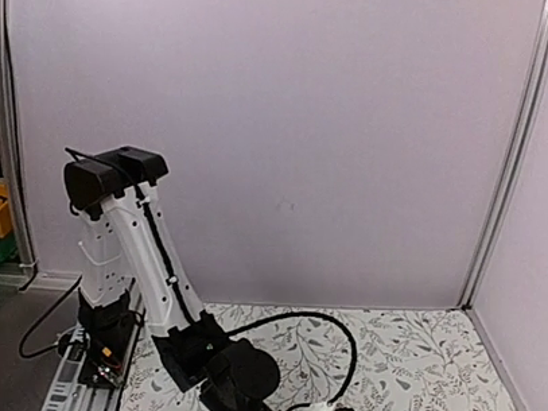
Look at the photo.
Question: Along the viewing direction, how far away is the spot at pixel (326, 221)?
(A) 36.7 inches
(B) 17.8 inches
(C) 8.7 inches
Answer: A

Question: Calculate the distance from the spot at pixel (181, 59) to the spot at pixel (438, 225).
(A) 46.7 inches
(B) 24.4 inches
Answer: B

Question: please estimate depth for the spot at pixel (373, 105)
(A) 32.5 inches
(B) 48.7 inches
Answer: A

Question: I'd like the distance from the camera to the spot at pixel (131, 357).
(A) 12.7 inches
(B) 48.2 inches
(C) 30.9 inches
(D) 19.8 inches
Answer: C

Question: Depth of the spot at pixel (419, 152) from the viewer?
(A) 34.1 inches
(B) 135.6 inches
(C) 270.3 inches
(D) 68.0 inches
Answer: A

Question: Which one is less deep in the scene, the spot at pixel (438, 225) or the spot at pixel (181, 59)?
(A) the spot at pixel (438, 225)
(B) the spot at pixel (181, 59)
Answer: B

